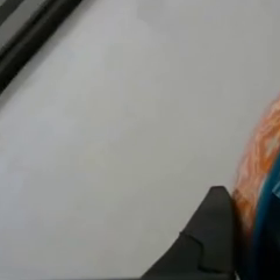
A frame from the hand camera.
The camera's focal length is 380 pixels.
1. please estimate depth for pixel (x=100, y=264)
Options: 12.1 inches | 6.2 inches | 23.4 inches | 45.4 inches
12.1 inches
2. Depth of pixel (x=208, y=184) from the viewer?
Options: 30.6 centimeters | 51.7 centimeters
30.6 centimeters
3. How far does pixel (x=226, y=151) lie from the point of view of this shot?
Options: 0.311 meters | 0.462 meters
0.311 meters
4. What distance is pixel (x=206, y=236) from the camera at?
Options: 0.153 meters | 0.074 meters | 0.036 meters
0.074 meters
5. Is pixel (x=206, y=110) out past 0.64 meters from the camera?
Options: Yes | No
No
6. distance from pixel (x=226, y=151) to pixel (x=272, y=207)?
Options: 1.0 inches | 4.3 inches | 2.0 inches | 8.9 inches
8.9 inches
